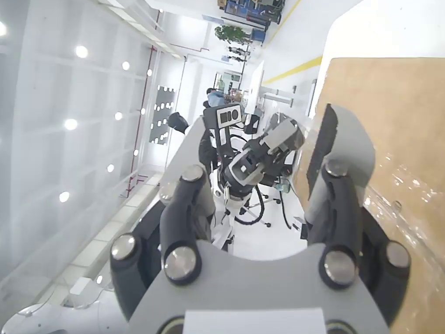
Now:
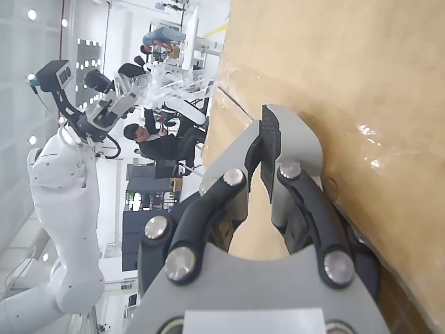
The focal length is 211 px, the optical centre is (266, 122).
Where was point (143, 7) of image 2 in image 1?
[212, 59]
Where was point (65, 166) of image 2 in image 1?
hidden
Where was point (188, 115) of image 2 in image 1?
hidden
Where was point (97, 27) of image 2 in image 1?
[174, 76]
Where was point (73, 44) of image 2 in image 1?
[154, 89]
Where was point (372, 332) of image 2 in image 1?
on the gripper
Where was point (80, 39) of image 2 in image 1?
[160, 86]
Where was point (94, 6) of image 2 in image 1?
[173, 60]
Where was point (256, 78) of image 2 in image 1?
hidden
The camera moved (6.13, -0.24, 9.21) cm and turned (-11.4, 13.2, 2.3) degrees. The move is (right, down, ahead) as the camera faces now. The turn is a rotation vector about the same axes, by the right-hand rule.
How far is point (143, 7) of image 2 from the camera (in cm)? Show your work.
Same point in image 1: (212, 59)
Lens distortion: small
Without the rotation = (212, 59) rotated by (11.4, -13.2, -2.3) degrees = (144, 4)
Shift in y = 4 - 7 = -3 px, too small to triangulate
Depth ≈ 619.9 cm
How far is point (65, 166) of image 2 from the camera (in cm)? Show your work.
Same point in image 1: hidden, so can't triangulate
Depth ≈ 37.9 cm
